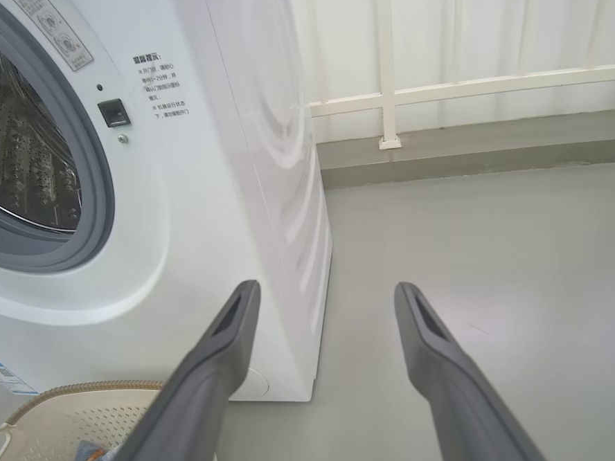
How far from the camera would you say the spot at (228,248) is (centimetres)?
In camera coordinates, the spot at (228,248) has a depth of 33.5 centimeters.
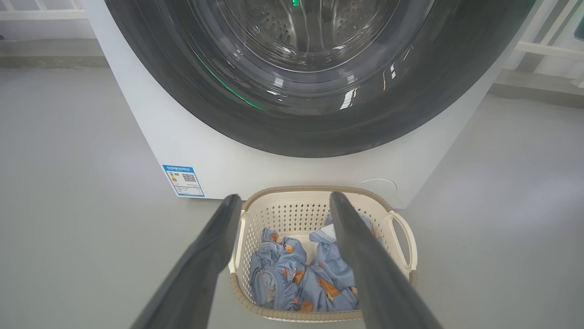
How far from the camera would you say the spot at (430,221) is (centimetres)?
In camera coordinates, the spot at (430,221) has a depth of 55.0 centimeters.
